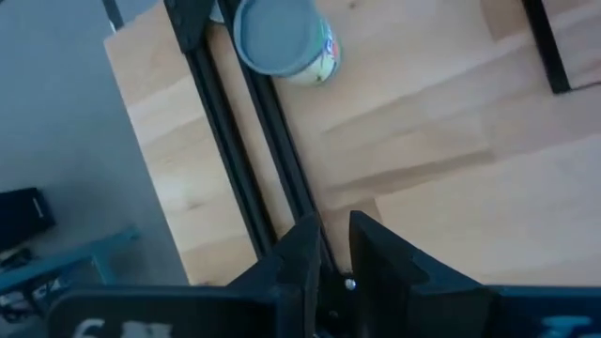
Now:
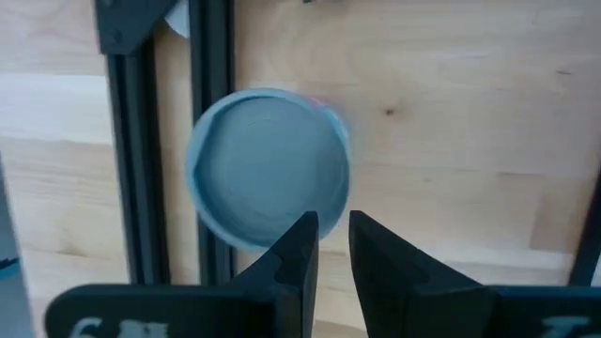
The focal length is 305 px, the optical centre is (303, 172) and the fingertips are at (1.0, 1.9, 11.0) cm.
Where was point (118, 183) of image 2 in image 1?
[213, 138]
